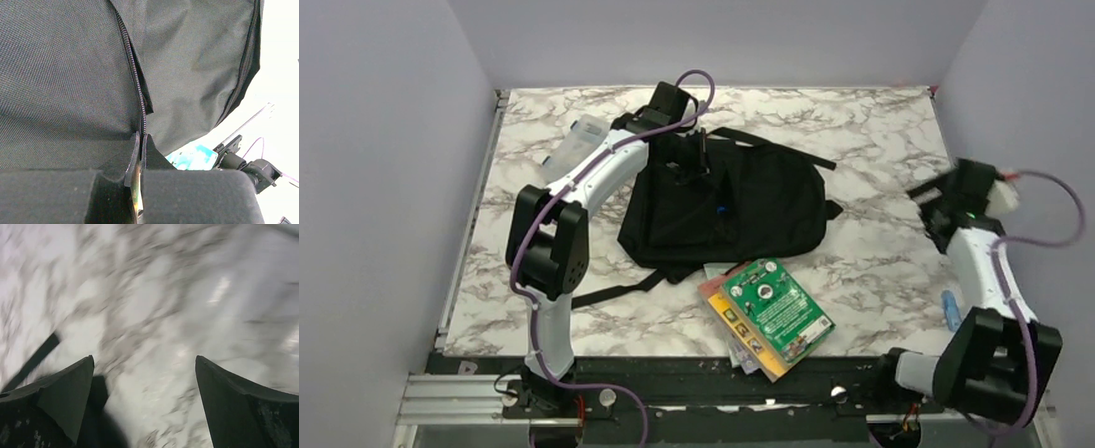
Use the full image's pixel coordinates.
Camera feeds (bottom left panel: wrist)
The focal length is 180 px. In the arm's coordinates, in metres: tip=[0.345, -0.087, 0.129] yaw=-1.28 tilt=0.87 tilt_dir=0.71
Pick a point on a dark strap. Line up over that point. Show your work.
Dark strap: at (30, 361)
Going straight down, the gripper lands at: (182, 344)
Error right in the picture ~ -0.334 m
Error up in the picture ~ -0.052 m
Picture right, in the arm's axes = (cos(yaw), sin(yaw)) = (cos(-1.28), sin(-1.28)) = (0.287, -0.958)
Picture up, in the arm's axes = (-sin(yaw), cos(yaw)) = (0.958, 0.287)
Move = error right * picture right + error up * picture up = -0.334 * (0.287, -0.958) + (-0.052) * (0.958, 0.287) = (-0.146, 0.305) m
Goal = tip + move = (0.345, -0.087) + (-0.146, 0.305) = (0.199, 0.218) m
Distance to move = sqrt((-0.146)**2 + 0.305**2) = 0.338 m
Already lined up (within 0.02 m)? 0.338 >= 0.02, so no
